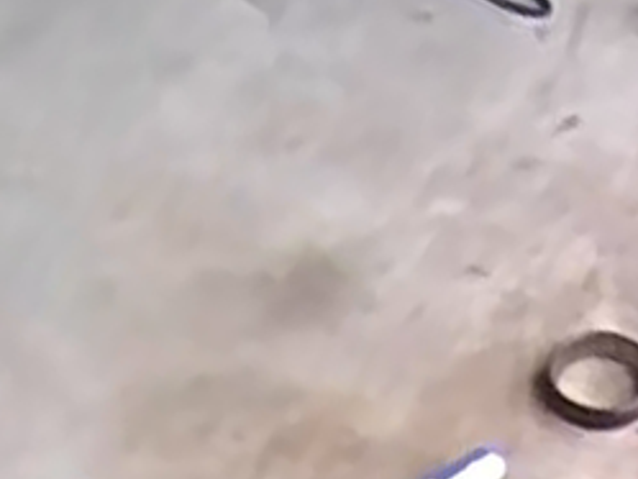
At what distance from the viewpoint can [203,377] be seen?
32.61 inches

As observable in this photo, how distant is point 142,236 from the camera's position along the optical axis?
923 millimetres

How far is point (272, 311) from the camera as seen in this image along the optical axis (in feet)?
2.862

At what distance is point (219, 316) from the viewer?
0.876 m

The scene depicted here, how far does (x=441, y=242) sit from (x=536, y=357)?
0.080 meters

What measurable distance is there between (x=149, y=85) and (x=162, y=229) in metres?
0.096

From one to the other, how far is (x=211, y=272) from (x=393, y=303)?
0.088 meters

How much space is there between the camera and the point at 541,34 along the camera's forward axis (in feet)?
3.150

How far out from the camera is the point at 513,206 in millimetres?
909

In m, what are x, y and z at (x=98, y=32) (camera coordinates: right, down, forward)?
(-0.117, -0.110, 1.014)

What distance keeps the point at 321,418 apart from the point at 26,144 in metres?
0.248

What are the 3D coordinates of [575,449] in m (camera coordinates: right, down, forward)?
(0.111, 0.091, 0.814)

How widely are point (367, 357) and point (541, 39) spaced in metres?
0.206

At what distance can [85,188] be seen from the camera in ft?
3.132

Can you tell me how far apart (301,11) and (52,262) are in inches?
7.67

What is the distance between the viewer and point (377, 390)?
33.43 inches

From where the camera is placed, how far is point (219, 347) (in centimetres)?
86.0

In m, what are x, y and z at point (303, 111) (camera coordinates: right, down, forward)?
(-0.008, -0.064, 0.953)
